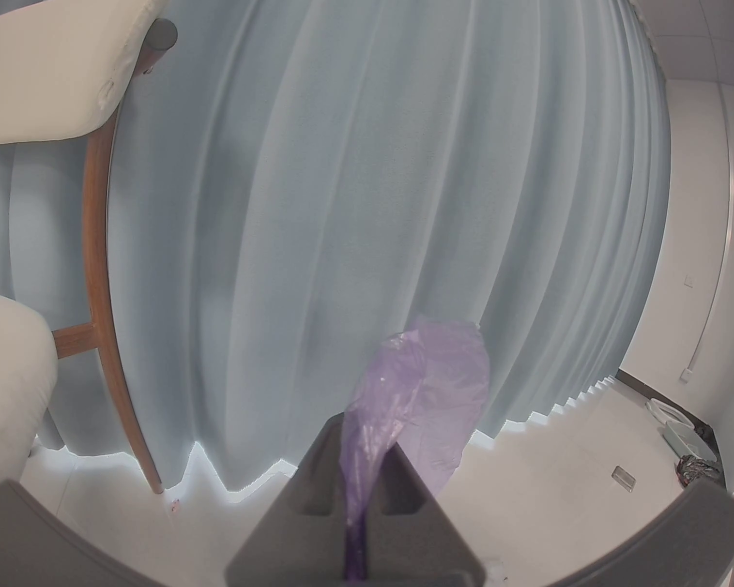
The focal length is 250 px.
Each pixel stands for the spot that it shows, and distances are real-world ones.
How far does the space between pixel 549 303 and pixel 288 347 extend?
683 millimetres

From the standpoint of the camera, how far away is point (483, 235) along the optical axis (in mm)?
409

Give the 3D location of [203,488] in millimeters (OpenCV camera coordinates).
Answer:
(-332, 412, 376)

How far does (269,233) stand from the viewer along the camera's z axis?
276 millimetres

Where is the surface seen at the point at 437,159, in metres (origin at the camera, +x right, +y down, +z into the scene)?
(0.092, -0.169, 0.290)

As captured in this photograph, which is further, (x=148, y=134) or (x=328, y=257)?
(x=328, y=257)

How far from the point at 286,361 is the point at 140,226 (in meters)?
0.29

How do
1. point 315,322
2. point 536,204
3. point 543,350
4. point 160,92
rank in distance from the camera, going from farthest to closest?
point 543,350, point 536,204, point 315,322, point 160,92

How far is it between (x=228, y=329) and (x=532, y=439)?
3.567 ft

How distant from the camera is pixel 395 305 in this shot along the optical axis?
1.130 feet

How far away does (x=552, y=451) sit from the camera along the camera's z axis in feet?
2.40

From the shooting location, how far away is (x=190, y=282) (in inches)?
13.64

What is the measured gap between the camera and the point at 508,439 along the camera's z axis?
776 millimetres

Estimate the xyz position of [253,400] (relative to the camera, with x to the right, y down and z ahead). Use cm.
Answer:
(-17.6, 17.0, 35.5)

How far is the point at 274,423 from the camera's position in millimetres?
432

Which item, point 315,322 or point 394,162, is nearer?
point 394,162

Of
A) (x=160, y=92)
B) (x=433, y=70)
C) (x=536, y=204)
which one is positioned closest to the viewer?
(x=160, y=92)

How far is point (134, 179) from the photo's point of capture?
18.9 centimetres

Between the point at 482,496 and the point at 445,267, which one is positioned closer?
the point at 445,267

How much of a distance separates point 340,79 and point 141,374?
0.49 m

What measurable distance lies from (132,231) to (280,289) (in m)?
0.20

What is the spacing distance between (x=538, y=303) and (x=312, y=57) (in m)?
0.62

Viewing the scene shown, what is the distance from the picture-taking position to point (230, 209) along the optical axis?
26.5 cm
